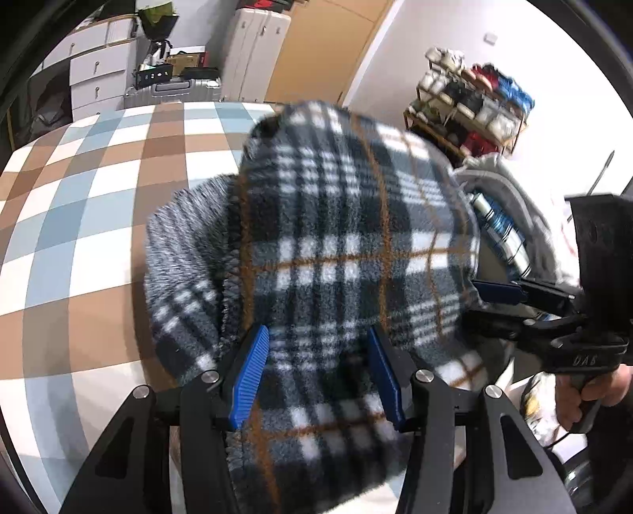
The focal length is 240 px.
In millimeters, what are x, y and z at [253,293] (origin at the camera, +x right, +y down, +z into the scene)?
(-28, 11, 111)

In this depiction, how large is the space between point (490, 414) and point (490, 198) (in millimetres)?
366

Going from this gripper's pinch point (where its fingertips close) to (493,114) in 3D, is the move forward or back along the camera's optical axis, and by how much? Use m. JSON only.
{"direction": "forward", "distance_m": 0.621}

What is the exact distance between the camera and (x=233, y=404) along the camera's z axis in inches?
2.59

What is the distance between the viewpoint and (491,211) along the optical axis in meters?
0.29

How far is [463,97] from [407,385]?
1371 mm

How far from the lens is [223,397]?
0.223 feet

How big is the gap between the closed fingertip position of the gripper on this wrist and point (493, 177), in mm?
354

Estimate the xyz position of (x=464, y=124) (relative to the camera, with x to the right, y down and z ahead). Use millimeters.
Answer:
(810, -782, 952)

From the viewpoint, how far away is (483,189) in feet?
1.00

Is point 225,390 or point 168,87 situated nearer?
point 225,390

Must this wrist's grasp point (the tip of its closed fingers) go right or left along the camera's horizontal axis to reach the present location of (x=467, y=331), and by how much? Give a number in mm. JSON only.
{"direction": "right", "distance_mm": 122}

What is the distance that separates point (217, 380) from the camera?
0.243 ft

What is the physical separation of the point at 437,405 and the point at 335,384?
6.3 cm

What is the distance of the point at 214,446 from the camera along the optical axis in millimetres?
48

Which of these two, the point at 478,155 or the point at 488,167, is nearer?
the point at 488,167

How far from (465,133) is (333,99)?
1321 millimetres

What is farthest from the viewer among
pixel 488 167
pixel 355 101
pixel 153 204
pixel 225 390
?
pixel 355 101

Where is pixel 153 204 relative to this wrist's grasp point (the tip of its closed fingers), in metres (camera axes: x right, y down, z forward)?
(-0.171, -0.104, 0.081)

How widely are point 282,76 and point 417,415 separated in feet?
6.74

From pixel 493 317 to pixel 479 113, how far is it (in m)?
1.27

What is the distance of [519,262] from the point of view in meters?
0.25

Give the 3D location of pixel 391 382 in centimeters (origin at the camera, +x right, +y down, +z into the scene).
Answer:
(2.8, 4.1, 7.9)

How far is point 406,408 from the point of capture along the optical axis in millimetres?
67

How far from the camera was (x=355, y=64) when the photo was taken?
149.7 centimetres

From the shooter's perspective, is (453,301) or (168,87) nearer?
(453,301)

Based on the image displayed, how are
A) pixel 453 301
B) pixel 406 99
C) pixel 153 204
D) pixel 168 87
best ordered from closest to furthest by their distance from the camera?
pixel 453 301 → pixel 153 204 → pixel 168 87 → pixel 406 99
